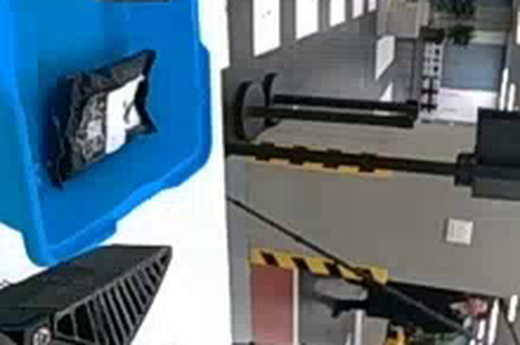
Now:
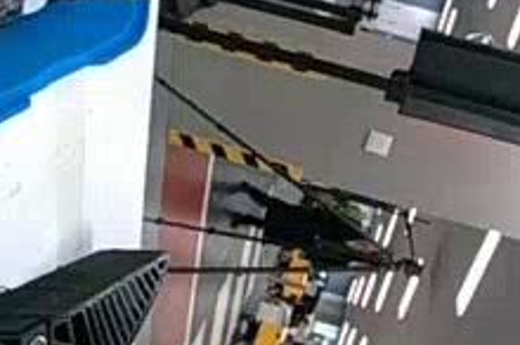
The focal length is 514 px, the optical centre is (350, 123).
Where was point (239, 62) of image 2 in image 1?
[308, 173]
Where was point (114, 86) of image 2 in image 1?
[190, 206]
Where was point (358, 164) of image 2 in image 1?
[442, 256]
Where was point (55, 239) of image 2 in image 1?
out of view
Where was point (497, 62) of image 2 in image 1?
out of view
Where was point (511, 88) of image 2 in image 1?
out of view
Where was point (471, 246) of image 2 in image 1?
out of view
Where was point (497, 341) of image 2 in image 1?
out of view
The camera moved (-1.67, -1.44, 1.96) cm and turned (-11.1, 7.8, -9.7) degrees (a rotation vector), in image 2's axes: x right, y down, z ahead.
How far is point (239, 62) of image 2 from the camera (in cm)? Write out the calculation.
Same point in image 1: (308, 173)
Lens distortion: small
Without the rotation = (308, 173) rotated by (11.1, -7.8, 9.7) degrees = (237, 59)
Disparity in y = 59 − 62 = -3 px, too small to triangulate
Depth by eye ≈ 269.4 cm
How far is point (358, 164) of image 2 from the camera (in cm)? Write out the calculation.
Same point in image 1: (442, 256)
Lens distortion: small
Without the rotation = (442, 256) rotated by (11.1, -7.8, 9.7) degrees = (355, 160)
Disparity in y = 160 − 164 = -4 px, too small to triangulate
Depth by eye ≈ 283.2 cm
